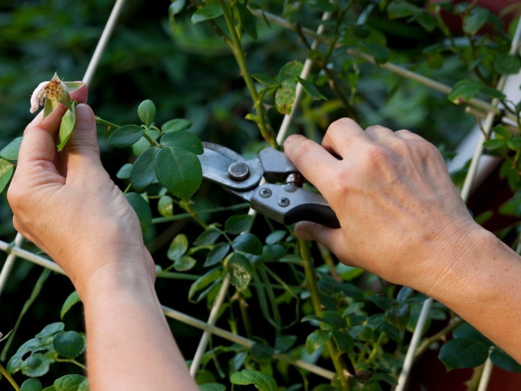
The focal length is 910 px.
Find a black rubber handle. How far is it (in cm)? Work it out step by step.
Position in the image: (312, 215)
Endpoints: (285, 213), (336, 217)
Apparent size = √((336 - 285)² + (217 - 213)²) = 51 px
Real size ≈ 3.6 cm
Depth = focal length × real size / apparent size = 910 × 3.6 / 51 = 64.2 cm
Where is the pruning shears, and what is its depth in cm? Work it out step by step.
Position in the image: (267, 190)
Endpoints: (203, 153), (339, 223)
Apparent size = √((339 - 203)² + (223 - 153)²) = 153 px
Real size ≈ 11.2 cm
Depth = focal length × real size / apparent size = 910 × 11.2 / 153 = 66.6 cm
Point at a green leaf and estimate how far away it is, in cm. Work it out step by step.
Position in the image: (179, 171)
Endpoints: (162, 148), (194, 192)
Apparent size = √((194 - 162)² + (192 - 148)²) = 54 px
Real size ≈ 3.5 cm
Depth = focal length × real size / apparent size = 910 × 3.5 / 54 = 59.0 cm
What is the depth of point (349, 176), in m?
0.613
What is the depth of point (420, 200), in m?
0.612
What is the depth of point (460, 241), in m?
0.594
